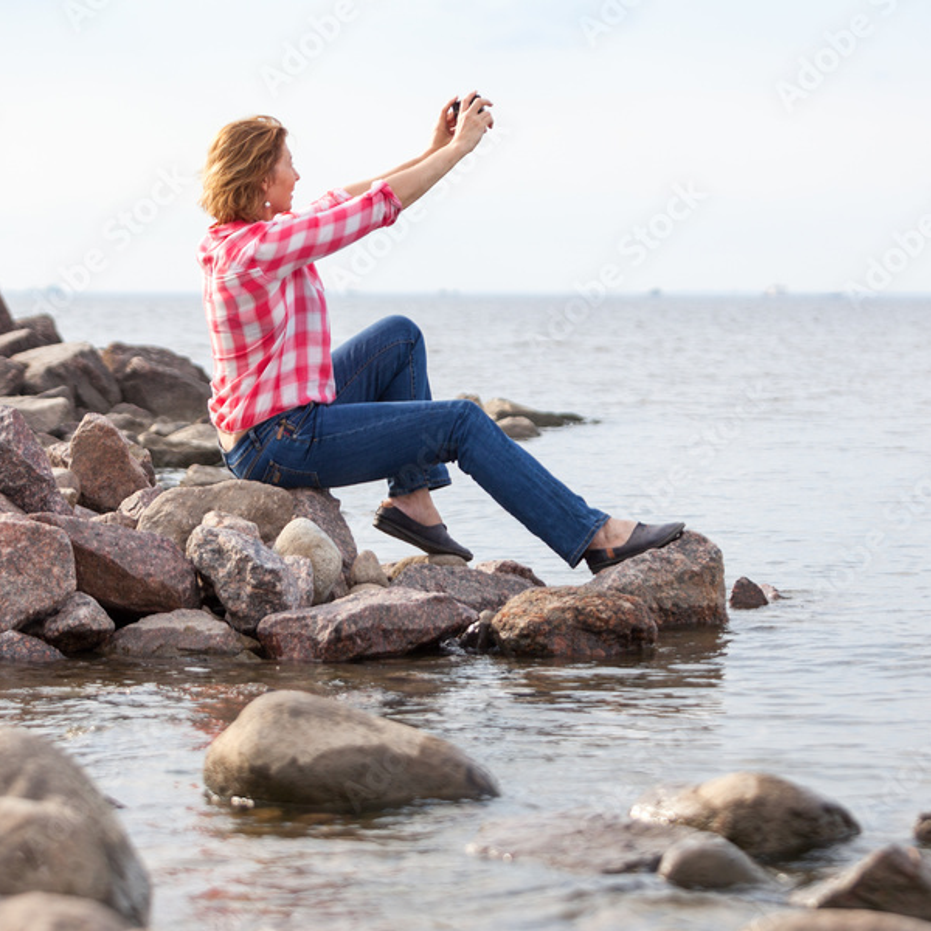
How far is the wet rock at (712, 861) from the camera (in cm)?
410.9
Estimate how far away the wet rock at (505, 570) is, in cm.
843.0
